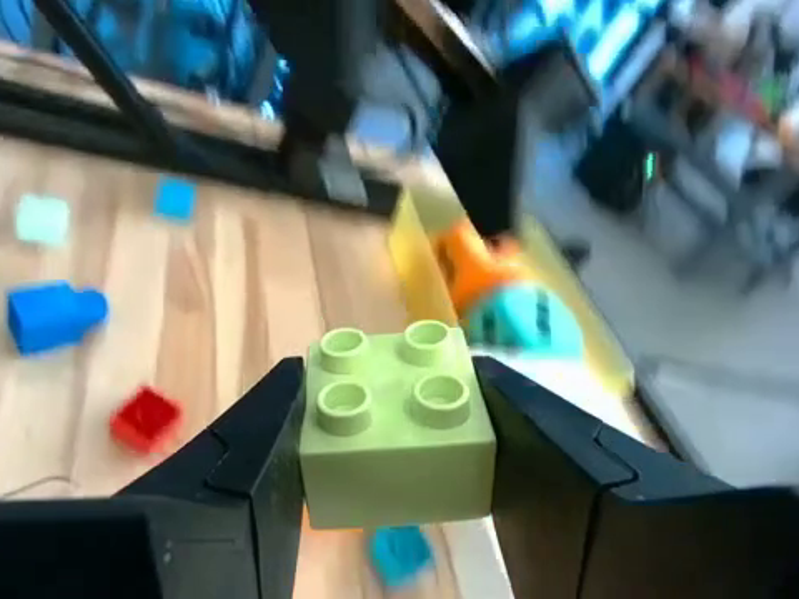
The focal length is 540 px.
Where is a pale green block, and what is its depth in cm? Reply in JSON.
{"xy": [400, 443], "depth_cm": 8.5}
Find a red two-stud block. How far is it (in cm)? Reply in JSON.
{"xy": [143, 421], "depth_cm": 33.7}
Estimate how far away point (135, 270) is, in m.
0.447
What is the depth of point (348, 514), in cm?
9.1
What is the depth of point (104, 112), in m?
0.550
